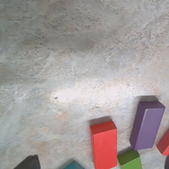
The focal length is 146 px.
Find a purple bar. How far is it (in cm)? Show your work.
Position in the image: (147, 124)
Opposite edges: (140, 149), (153, 101)
Size in the image = √((153 - 140)² + (149 - 101)²) = 50 px
Actual size ≈ 6.2 cm
Depth = focal length × actual size / size in the image = 146 × 6.2 / 50 = 18.1 cm
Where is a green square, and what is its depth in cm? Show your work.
Position in the image: (129, 164)
Opposite edges: (120, 166), (140, 159)
Size in the image = √((140 - 120)² + (166 - 159)²) = 21 px
Actual size ≈ 2.8 cm
Depth = focal length × actual size / size in the image = 146 × 2.8 / 21 = 19.5 cm
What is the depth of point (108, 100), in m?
0.16
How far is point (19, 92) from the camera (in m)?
0.13
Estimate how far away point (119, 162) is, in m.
0.20
